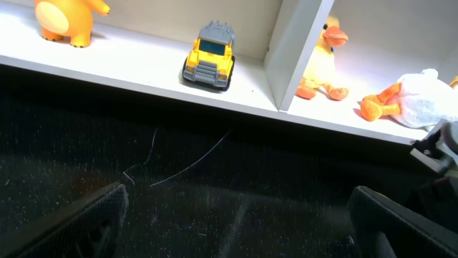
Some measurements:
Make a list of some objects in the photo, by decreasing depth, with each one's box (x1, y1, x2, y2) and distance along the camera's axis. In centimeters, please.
yellow plush duck: [296, 16, 349, 100]; 35.4 cm
white plush toy: [361, 69, 458, 130]; 32.1 cm
orange toy figure: [34, 0, 110, 48]; 29.2 cm
yellow toy truck: [182, 21, 235, 91]; 27.9 cm

